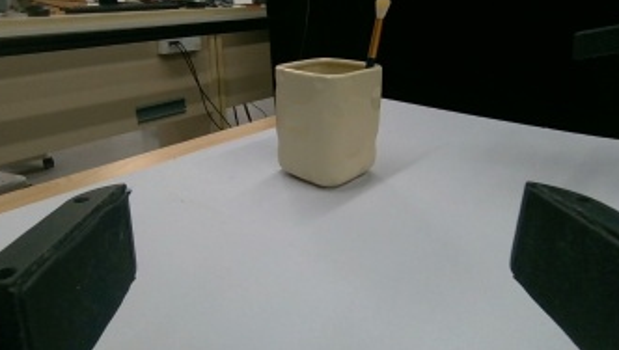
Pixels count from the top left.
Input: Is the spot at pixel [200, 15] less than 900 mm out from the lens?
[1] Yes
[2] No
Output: [2]
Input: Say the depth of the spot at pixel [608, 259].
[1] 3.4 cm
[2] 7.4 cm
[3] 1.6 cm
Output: [2]
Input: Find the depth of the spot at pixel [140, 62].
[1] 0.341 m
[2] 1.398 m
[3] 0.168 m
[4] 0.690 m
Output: [2]
